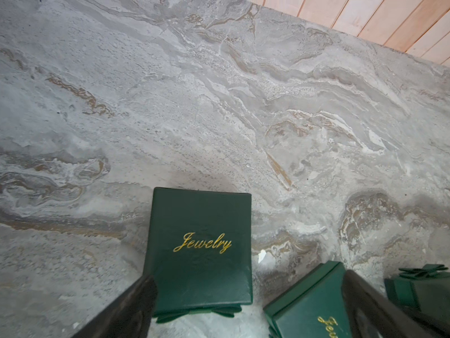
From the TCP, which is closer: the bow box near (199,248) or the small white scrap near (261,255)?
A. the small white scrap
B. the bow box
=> B
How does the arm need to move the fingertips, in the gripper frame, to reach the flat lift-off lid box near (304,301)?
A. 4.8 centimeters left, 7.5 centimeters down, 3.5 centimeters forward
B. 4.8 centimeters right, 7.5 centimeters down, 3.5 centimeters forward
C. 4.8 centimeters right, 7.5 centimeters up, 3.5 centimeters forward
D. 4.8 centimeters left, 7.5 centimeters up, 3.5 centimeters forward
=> B
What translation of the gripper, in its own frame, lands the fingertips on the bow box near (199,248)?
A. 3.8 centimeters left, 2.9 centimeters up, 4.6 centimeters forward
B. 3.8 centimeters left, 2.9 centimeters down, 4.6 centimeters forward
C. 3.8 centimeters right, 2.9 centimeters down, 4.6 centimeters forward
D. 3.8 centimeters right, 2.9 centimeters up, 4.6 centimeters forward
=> B
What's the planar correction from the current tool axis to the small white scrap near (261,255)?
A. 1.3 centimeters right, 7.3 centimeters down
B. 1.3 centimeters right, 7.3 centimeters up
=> A
